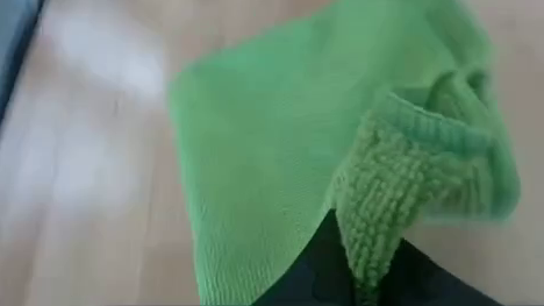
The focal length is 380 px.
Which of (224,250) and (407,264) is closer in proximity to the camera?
(407,264)

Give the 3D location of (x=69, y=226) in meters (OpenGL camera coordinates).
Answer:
(-0.131, -0.048, -0.254)

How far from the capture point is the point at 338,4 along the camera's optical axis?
0.213 m

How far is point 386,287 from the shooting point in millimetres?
64

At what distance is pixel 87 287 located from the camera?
222mm

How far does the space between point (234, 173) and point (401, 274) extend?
138 mm

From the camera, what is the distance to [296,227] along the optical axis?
6.58 inches

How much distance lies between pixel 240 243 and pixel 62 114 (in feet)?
0.726

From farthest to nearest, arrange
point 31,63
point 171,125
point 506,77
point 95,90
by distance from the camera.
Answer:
point 31,63 → point 95,90 → point 171,125 → point 506,77

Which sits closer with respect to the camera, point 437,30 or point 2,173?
point 437,30

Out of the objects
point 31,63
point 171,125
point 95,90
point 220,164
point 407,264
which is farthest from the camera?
point 31,63

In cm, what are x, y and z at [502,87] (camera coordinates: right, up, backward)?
(10.0, 2.8, -15.4)

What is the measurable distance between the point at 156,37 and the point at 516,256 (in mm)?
279

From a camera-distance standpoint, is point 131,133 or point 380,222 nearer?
point 380,222

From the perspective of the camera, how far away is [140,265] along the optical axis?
8.27 inches

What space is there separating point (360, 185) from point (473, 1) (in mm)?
142

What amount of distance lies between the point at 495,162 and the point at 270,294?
11.7 centimetres

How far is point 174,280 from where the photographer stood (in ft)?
0.638

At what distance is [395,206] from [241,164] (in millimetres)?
118

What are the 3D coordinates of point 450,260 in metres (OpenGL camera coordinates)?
(0.068, -0.041, -0.136)

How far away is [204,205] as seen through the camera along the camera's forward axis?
7.74 inches

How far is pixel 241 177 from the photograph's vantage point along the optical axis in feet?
0.636

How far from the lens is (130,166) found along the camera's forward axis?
0.250m
